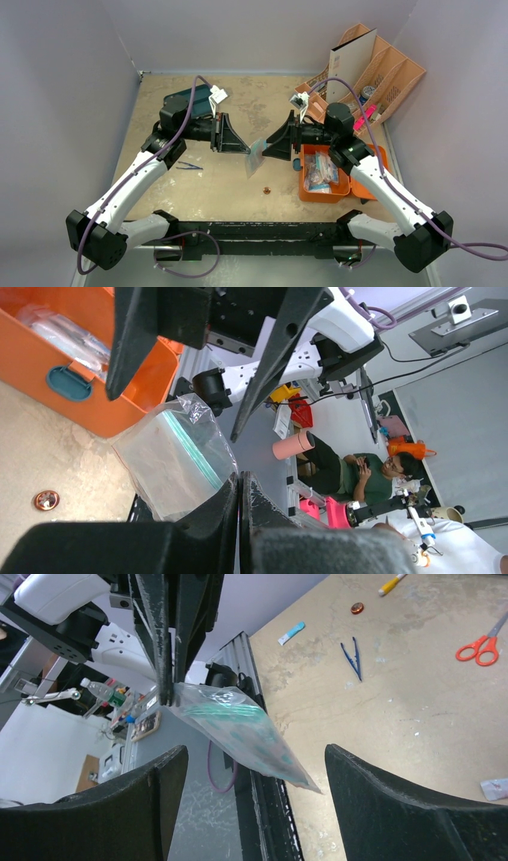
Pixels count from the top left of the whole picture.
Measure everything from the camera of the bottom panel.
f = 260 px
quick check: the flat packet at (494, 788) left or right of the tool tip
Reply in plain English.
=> Horizontally, the flat packet at (494, 788) is offset from the gripper to the right.
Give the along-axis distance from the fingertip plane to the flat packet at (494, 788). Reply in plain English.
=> The axial distance from the jaws to the flat packet at (494, 788) is 46 mm.
